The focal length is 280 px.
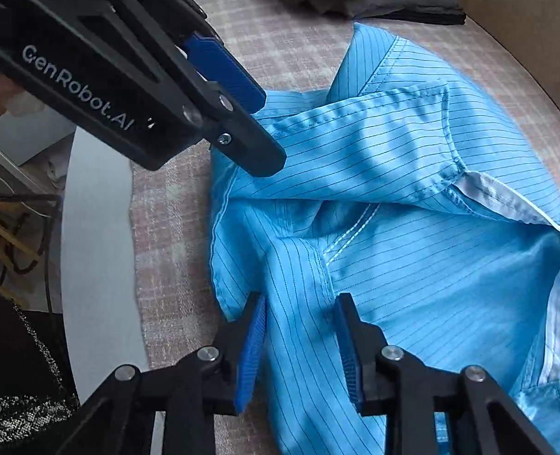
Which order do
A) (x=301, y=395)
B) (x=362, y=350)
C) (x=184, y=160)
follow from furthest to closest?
(x=184, y=160), (x=301, y=395), (x=362, y=350)

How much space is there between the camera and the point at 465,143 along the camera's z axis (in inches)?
5.26

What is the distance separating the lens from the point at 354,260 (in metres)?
0.142

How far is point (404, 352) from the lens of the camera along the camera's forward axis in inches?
2.93

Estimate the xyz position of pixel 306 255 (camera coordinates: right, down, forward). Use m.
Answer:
(0.013, 0.014, 0.140)

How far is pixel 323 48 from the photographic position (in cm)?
23.7

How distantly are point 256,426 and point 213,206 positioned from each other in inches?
4.78

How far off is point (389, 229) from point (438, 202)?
0.031 meters

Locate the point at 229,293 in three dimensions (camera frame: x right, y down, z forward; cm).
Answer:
(-2.5, 3.3, 13.9)

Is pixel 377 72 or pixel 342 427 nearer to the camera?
pixel 342 427

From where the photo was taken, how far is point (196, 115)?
0.083m

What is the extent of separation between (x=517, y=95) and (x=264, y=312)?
356 millimetres

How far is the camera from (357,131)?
0.130 metres

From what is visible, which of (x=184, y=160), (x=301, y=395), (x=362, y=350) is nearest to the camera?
(x=362, y=350)

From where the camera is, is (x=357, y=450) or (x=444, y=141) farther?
(x=444, y=141)

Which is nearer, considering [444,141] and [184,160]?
[444,141]

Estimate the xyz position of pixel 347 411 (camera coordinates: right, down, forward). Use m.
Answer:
(0.028, 0.081, 0.103)

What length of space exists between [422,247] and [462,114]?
8.6 centimetres

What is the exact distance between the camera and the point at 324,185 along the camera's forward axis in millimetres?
135

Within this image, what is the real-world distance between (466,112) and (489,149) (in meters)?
0.027

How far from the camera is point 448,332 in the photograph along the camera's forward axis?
0.419ft

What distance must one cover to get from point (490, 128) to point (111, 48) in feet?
0.638

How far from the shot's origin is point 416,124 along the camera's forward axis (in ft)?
0.436
